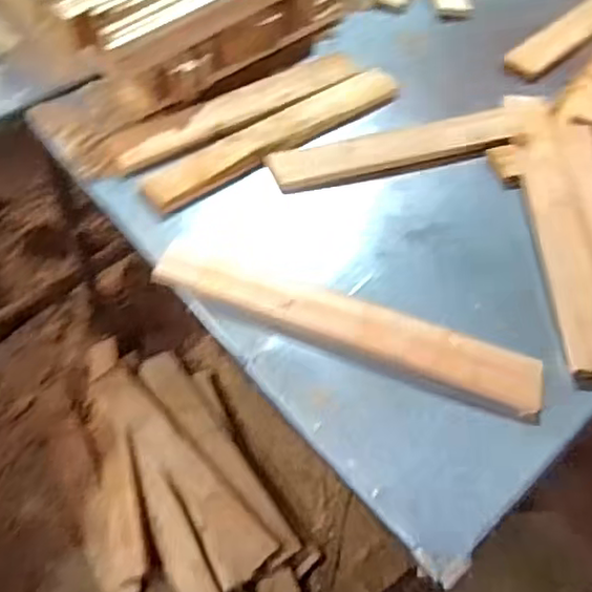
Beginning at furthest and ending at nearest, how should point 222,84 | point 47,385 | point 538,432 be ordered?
point 47,385 > point 222,84 > point 538,432

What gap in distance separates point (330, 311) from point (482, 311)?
212mm

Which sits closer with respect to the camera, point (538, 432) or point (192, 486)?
point (538, 432)

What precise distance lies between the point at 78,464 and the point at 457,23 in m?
1.176

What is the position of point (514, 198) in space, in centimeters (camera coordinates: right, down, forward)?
(34.6, -15.7, 108.6)

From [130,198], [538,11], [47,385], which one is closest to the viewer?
[130,198]

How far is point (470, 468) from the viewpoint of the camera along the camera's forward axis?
2.775 feet

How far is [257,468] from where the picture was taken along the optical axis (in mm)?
1488

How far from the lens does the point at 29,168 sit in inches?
69.38

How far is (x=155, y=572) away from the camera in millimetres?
1337

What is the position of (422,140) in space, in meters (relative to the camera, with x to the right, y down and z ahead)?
(0.208, -0.258, 1.109)

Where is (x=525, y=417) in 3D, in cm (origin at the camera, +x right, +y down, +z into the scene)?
(27.6, 14.3, 86.7)

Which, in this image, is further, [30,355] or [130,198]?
[30,355]

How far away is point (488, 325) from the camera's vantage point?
960 mm

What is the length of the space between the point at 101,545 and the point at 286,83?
922 mm

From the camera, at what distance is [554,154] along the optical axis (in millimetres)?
1117

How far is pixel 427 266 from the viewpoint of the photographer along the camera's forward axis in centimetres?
97.2

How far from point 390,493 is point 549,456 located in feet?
0.619

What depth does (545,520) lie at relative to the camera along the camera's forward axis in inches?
55.62

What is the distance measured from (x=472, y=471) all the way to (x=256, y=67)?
0.751m

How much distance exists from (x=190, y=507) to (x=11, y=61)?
89.4 centimetres

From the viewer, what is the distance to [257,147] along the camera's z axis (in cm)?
106.3
